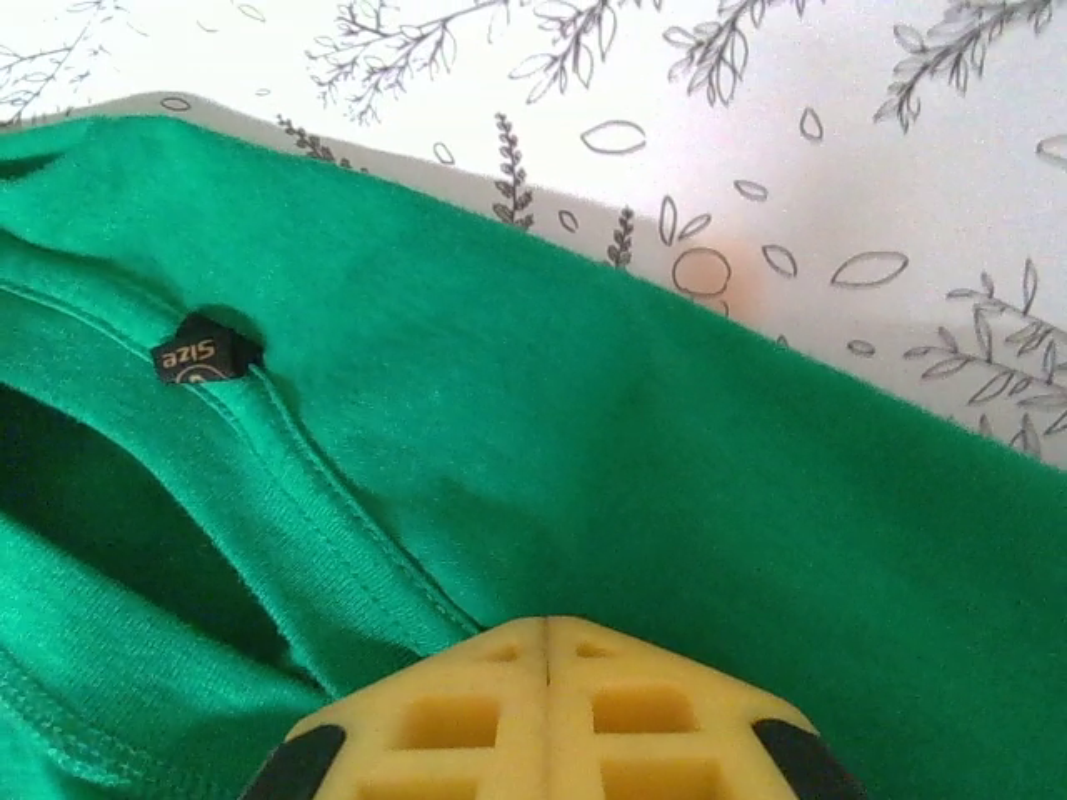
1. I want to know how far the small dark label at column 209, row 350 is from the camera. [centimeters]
11.3 cm.
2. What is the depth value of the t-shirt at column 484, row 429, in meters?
0.102 m.
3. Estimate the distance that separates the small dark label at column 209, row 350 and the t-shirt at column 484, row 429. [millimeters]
52 mm.
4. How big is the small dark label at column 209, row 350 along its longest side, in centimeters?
2.0 cm.
